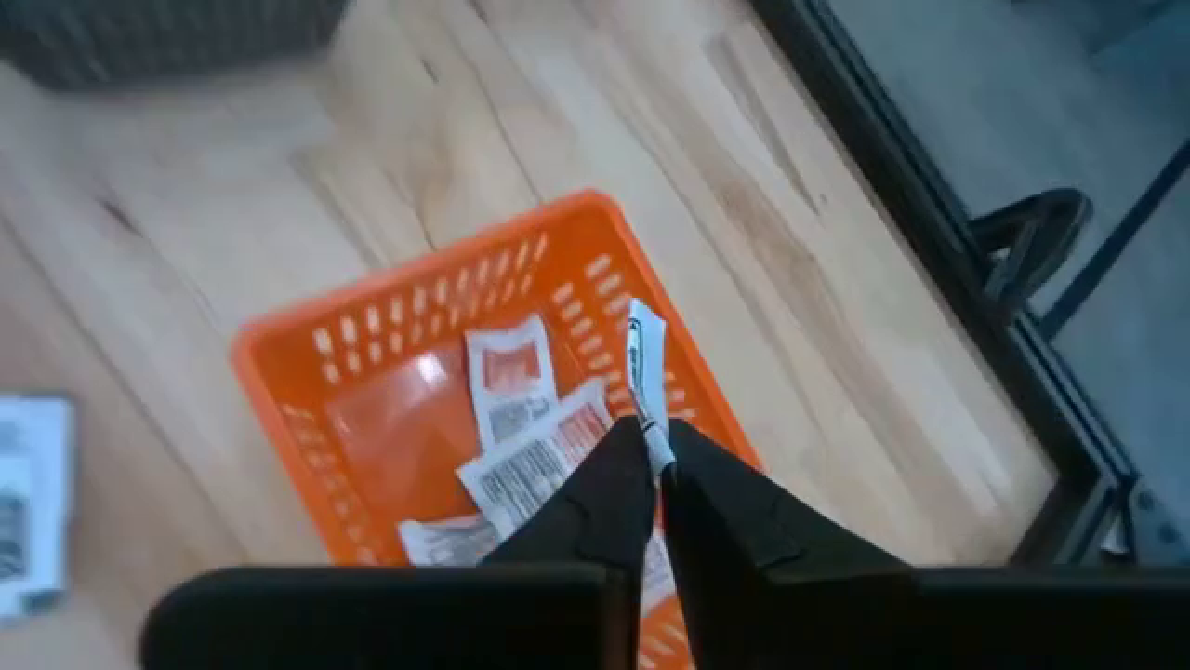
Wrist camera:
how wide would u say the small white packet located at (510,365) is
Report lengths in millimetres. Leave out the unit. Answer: 29
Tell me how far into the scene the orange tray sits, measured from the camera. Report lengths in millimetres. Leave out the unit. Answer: 171
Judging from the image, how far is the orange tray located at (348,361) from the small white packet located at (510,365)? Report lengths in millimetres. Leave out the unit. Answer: 56
